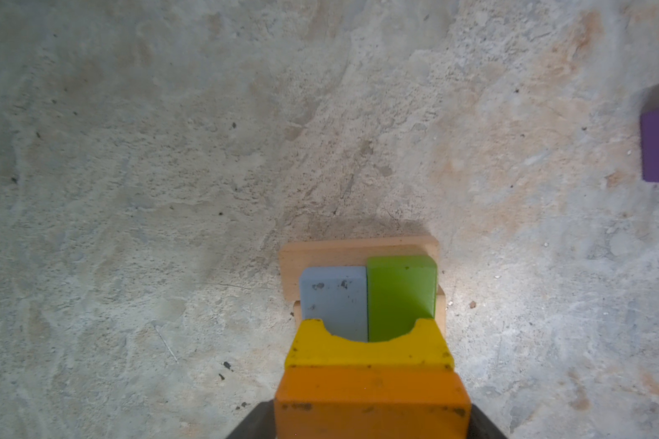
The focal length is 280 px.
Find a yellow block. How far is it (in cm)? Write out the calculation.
Position in the image: (367, 350)
Opposite edges: (292, 344), (446, 344)
Size in the image = 446 − 292 = 154 px
Physical size ≈ 5.7 cm
Distance = focal length × physical size ÷ size in the image = 280 × 5.7 ÷ 154 = 10.4 cm
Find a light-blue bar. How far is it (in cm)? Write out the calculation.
Position in the image: (333, 298)
Opposite edges: (300, 305), (367, 303)
Size in the image = √((367 − 300)² + (305 − 303)²) = 67 px
Physical size ≈ 2.9 cm
Distance = focal length × physical size ÷ size in the image = 280 × 2.9 ÷ 67 = 12.1 cm
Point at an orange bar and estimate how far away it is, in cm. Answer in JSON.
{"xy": [371, 425], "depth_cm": 8.2}
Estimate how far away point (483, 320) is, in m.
0.155
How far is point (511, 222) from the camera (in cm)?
14.1
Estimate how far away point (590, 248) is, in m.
0.145
